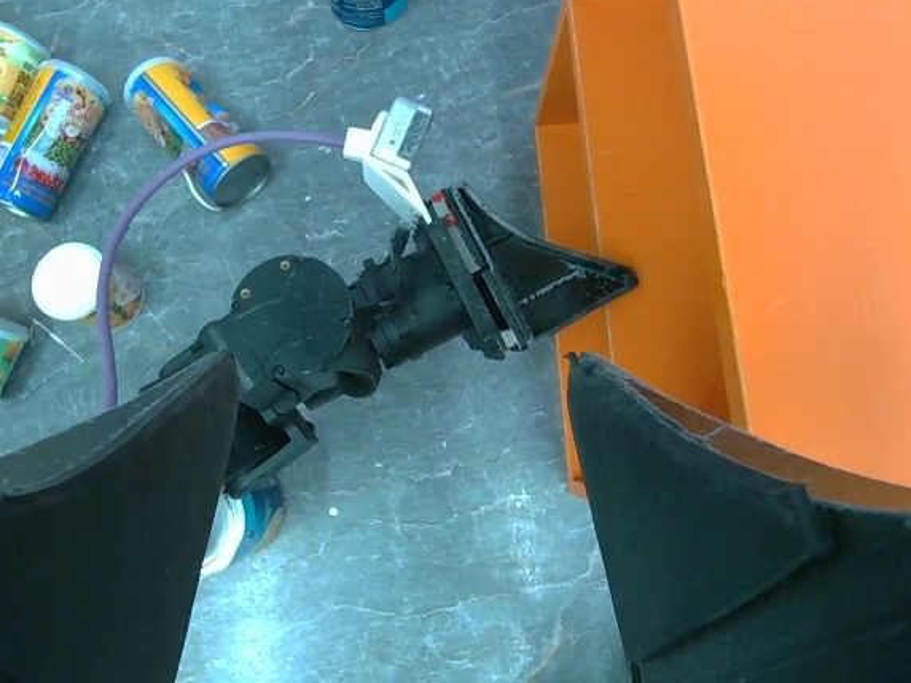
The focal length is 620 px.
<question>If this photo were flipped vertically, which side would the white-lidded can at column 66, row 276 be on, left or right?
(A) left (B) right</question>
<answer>(A) left</answer>
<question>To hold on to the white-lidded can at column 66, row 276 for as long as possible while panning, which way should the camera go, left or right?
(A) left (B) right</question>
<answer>(A) left</answer>
